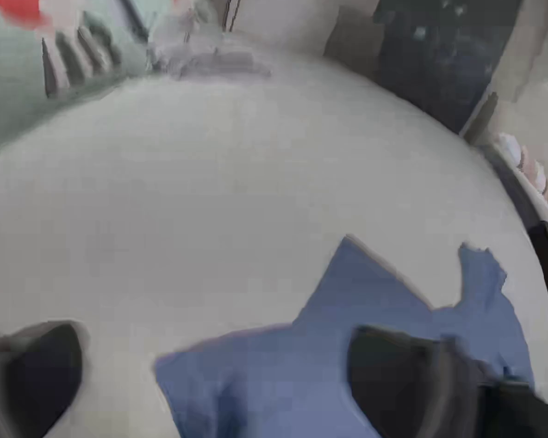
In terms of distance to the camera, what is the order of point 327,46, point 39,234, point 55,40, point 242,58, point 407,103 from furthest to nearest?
point 327,46, point 407,103, point 242,58, point 55,40, point 39,234

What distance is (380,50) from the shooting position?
1553mm

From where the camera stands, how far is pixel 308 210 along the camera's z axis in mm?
352

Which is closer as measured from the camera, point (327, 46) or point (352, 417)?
point (352, 417)

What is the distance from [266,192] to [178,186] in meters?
0.11

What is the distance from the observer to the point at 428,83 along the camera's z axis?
7.370 feet

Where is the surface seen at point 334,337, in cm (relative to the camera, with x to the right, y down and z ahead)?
(6.5, 11.9, 24.9)

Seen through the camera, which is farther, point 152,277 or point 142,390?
point 152,277

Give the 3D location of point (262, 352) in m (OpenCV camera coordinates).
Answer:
(-0.006, 0.119, 0.216)

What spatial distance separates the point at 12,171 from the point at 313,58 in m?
1.16

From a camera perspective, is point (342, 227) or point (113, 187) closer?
point (113, 187)

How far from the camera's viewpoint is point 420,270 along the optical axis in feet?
1.19

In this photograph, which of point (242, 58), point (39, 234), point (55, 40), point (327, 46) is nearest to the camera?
point (39, 234)

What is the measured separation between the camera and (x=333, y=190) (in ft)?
1.32

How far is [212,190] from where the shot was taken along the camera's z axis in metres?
0.32

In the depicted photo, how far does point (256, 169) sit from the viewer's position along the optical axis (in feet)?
1.21

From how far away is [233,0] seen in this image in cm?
190.8

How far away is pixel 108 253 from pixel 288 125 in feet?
1.31

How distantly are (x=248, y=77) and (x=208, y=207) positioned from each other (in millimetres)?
466

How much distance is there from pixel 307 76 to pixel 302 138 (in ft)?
1.43

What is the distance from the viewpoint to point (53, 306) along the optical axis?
0.538ft

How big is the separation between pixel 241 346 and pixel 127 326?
0.325 feet

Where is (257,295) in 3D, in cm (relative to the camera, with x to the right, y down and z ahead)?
(-1.5, 7.5, 25.0)
